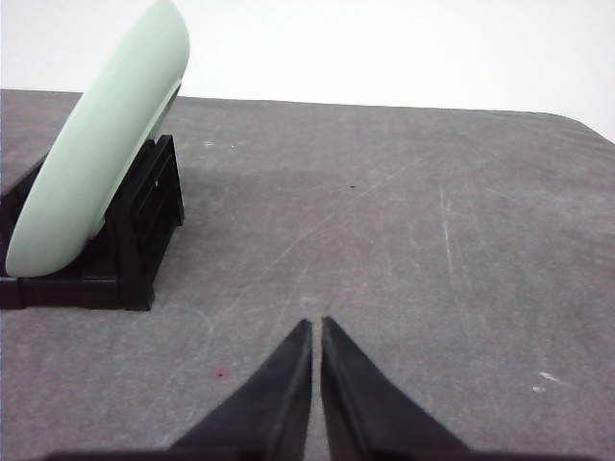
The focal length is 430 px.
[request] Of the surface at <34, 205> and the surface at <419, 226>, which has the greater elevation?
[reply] It's the surface at <34, 205>.
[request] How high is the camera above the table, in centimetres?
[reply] The camera is at 20.8 cm.
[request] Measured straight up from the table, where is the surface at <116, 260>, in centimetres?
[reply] It's 4.0 cm up.
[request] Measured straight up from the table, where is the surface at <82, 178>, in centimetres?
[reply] Its height is 11.0 cm.
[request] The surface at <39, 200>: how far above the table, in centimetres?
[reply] Its height is 10.3 cm.
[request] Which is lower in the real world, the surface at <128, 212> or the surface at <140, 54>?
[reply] The surface at <128, 212> is lower.
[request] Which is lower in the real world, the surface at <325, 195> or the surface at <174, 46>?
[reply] The surface at <325, 195> is lower.
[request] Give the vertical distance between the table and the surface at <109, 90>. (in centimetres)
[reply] Its height is 14.6 cm.
